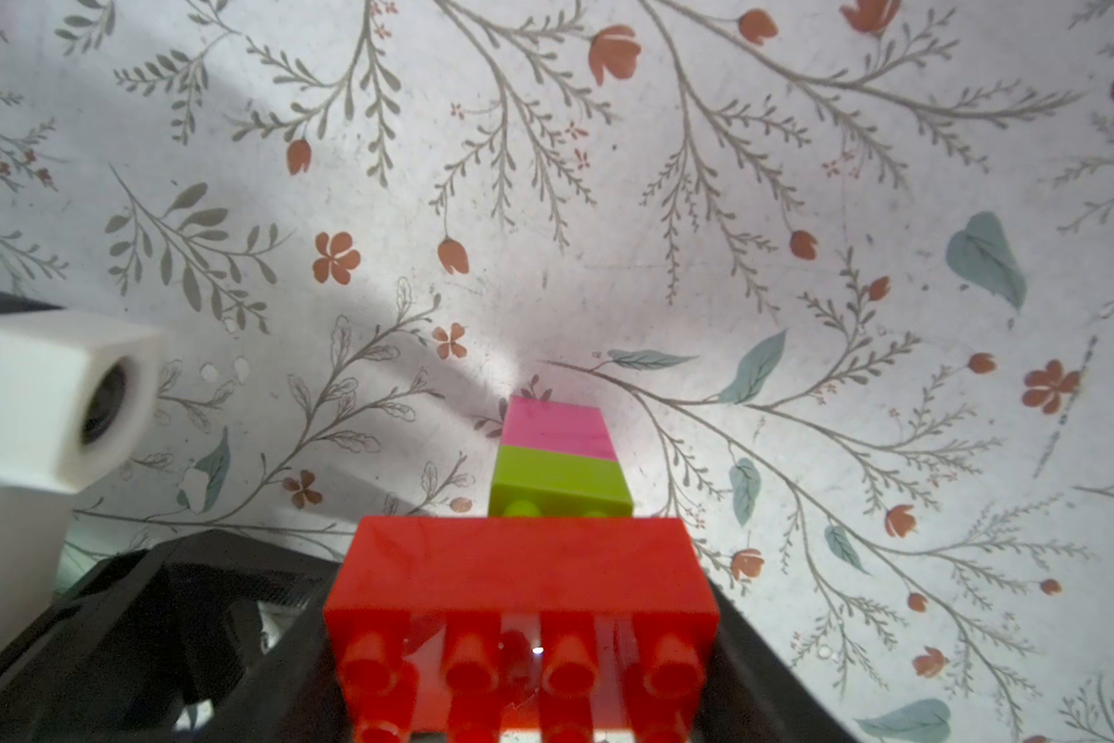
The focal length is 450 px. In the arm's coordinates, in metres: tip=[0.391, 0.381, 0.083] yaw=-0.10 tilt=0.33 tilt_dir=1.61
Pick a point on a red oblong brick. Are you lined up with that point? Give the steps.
Red oblong brick: at (522, 574)
Where the gripper would land: (522, 597)
Error right in the picture ≈ 0.000 m
Error up in the picture ≈ 0.017 m
Picture right, in the arm's axes = (cos(yaw), sin(yaw)) = (cos(-0.10), sin(-0.10)) = (0.995, -0.100)
Picture up, in the arm's axes = (-sin(yaw), cos(yaw)) = (0.100, 0.995)
Move = error right × picture right + error up × picture up = 0.000 × (0.995, -0.100) + 0.017 × (0.100, 0.995) = (0.002, 0.017) m
Goal = tip + move = (0.391, 0.381) + (0.002, 0.017) = (0.393, 0.398) m
Distance to move = √(0.002² + 0.017²) = 0.017 m
Lined up (within 0.02 m)? 0.017 < 0.02, so yes
